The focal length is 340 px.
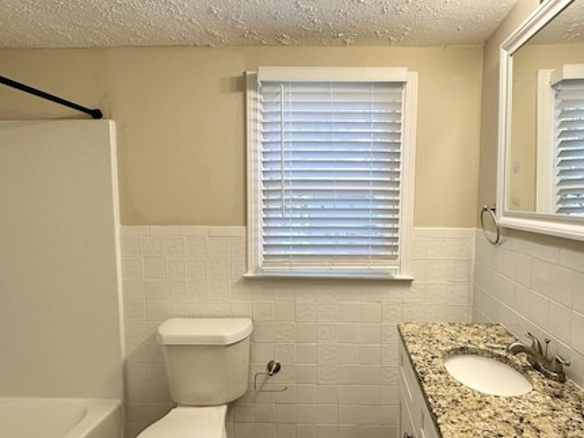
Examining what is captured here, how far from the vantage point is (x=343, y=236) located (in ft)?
5.64

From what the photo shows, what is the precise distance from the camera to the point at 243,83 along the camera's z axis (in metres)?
1.78

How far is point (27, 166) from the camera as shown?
193cm

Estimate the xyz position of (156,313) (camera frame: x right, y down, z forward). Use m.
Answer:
(-0.69, 0.50, 1.89)

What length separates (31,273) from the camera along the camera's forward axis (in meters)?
1.96

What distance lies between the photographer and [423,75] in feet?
5.36

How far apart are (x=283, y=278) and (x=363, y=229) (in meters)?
0.49

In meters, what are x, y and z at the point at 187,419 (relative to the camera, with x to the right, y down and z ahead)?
(-0.45, 0.91, 1.59)

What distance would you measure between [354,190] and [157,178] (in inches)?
40.1

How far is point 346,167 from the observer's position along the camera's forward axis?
5.57ft

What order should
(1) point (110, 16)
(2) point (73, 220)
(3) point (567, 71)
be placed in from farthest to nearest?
(2) point (73, 220), (1) point (110, 16), (3) point (567, 71)

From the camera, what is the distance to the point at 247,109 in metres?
1.77

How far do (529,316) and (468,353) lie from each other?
0.87 feet

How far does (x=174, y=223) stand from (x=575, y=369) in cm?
181

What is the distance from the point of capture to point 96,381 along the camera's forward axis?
1934 millimetres

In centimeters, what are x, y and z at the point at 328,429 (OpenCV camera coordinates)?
(21, 112, 177)

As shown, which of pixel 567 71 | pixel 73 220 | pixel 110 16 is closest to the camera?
pixel 567 71

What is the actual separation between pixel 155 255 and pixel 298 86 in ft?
3.76

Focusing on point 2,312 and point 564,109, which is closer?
point 564,109

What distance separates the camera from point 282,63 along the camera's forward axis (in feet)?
5.69

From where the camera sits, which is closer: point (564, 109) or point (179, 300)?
point (564, 109)

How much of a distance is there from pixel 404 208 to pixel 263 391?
121 centimetres

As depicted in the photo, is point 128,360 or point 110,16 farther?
point 128,360
